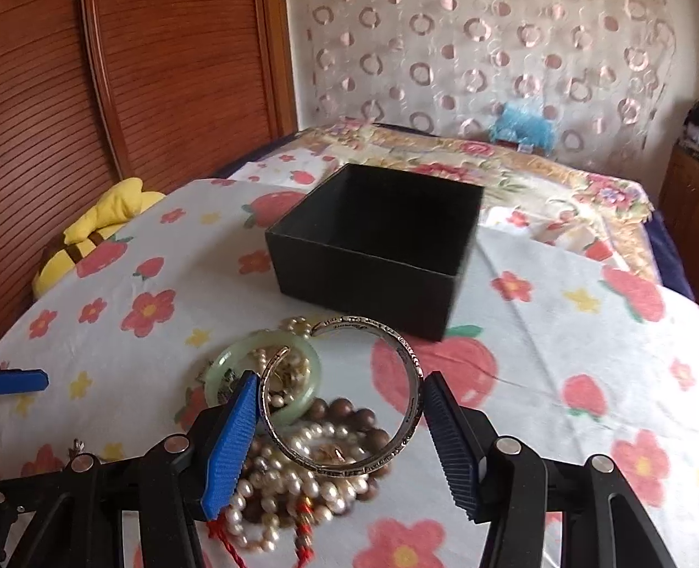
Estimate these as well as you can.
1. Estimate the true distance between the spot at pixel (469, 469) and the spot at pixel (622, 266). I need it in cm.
I get 70.6 centimeters.
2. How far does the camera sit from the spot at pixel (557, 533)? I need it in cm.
Around 11.1 centimeters.
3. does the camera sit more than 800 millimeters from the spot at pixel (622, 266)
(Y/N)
N.
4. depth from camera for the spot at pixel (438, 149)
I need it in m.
That's 1.209 meters.
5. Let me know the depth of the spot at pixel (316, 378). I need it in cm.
Maybe 17.8 centimeters.
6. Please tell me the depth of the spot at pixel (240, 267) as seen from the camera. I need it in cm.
28.5 centimeters.
